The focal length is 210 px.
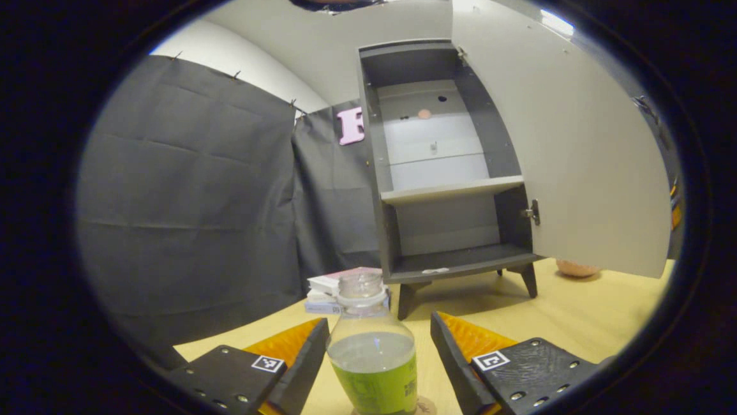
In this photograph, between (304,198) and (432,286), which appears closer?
(432,286)

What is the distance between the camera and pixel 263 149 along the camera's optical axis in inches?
43.95

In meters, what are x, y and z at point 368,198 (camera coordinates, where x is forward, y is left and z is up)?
(1.149, 0.000, 0.055)

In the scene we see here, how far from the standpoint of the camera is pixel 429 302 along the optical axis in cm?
54.9

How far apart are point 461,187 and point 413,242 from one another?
35.2cm

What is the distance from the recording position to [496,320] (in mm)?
336

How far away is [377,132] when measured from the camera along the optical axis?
1.951ft

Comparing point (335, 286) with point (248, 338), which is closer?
point (248, 338)

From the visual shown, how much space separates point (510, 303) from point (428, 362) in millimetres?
305

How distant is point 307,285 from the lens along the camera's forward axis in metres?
1.111

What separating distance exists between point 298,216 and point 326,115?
0.913 metres

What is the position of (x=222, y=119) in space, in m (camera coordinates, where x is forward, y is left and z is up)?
(0.848, 0.842, 0.581)

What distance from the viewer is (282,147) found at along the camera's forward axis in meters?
1.271

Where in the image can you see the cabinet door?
(565, 158)

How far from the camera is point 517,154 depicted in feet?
1.294

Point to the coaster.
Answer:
[419,414]

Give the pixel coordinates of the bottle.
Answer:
[373, 374]

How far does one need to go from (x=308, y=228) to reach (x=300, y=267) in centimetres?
27.1

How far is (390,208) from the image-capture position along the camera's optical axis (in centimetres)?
59.5

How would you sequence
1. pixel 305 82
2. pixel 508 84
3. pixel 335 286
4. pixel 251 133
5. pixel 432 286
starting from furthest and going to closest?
pixel 305 82, pixel 251 133, pixel 432 286, pixel 335 286, pixel 508 84
